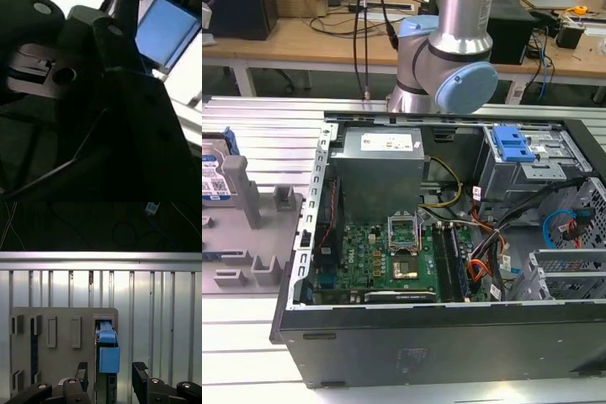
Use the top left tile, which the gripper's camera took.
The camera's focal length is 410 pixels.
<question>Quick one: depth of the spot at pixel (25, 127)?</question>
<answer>Maybe 144.2 centimetres.</answer>
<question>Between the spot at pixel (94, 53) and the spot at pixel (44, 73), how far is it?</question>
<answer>About 1.4 centimetres apart.</answer>
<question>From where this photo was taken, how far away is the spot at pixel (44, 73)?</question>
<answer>I'd estimate 10.6 centimetres.</answer>
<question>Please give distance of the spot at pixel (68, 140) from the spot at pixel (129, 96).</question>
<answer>It comes to 2.4 centimetres.</answer>
